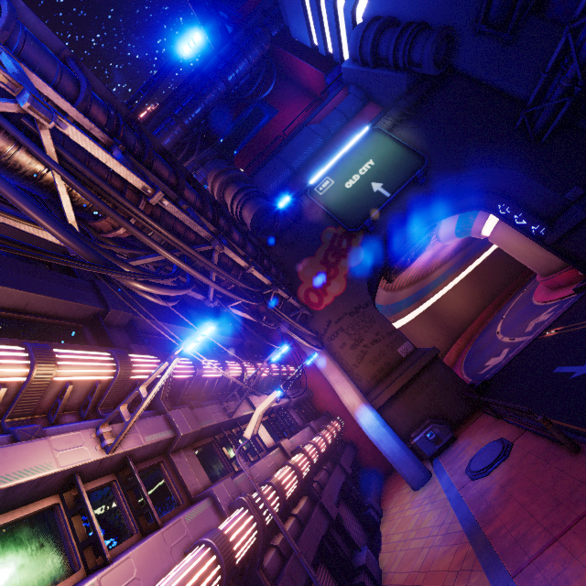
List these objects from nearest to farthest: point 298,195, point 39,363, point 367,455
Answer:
point 39,363, point 367,455, point 298,195

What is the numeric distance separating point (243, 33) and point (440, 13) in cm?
2707

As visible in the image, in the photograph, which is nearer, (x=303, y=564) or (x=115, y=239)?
(x=303, y=564)

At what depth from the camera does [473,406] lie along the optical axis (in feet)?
55.2

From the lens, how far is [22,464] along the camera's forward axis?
4590 millimetres

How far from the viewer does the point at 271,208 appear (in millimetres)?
20031

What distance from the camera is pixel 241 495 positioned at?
7.23 metres

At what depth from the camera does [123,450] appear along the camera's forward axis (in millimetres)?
6141

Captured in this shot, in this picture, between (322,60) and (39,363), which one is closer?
(39,363)

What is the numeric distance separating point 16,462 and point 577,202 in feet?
88.8

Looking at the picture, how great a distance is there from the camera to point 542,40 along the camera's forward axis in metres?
19.0

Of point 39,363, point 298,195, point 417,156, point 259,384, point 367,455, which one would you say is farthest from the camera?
point 298,195

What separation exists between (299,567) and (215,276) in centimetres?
877

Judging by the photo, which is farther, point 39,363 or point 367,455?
point 367,455

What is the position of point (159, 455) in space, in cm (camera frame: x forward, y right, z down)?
(748, -340, 415)

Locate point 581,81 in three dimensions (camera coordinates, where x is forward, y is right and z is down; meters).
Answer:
(15.30, 15.08, -11.07)

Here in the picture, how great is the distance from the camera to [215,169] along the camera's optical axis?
80.2 ft

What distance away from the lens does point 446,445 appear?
604 inches

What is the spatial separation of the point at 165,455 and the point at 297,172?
25392 mm

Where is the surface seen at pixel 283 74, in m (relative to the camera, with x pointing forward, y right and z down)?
(42.09, -1.38, -31.37)

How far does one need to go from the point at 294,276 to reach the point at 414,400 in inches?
461

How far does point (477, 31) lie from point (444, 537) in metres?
30.0

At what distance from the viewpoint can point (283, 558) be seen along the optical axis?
7.80 m
